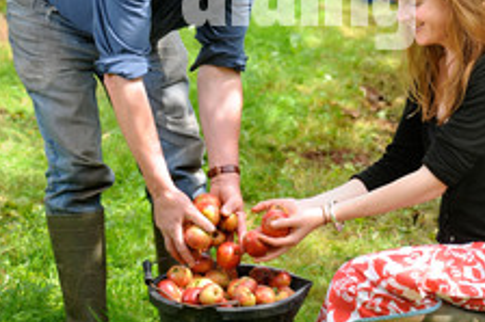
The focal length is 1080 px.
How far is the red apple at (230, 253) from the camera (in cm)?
319.3
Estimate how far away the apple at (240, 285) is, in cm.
312.0
